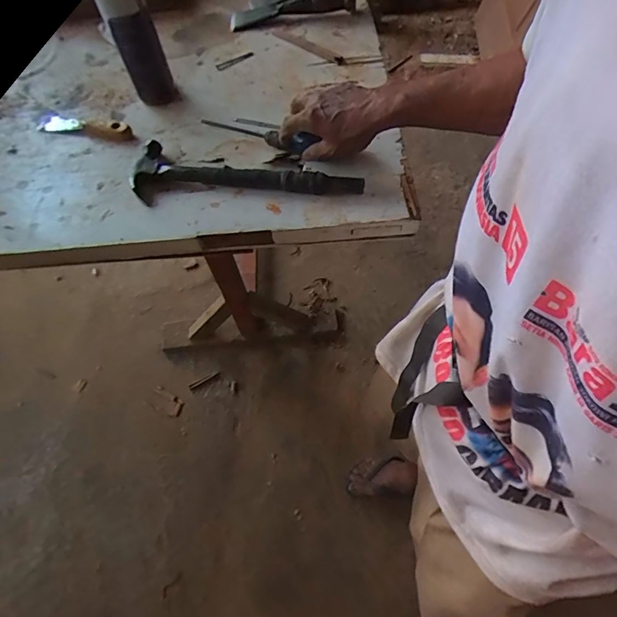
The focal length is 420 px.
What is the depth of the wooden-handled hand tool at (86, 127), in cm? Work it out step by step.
Edges: (37, 126), (134, 134)
Real size across the line of sight ~ 15.8 cm
Size in pixels = sqrt((134 - 37)**2 + (134 - 126)**2) = 97 px
Depth = focal length * real size / size in pixels = 420 * 15.8 / 97 = 68.4 cm
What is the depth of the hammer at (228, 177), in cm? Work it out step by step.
Edges: (145, 152), (362, 193)
Real size across the line of sight ~ 31.5 cm
Size in pixels = sqrt((362 - 145)**2 + (193 - 152)**2) = 221 px
Depth = focal length * real size / size in pixels = 420 * 31.5 / 221 = 59.9 cm
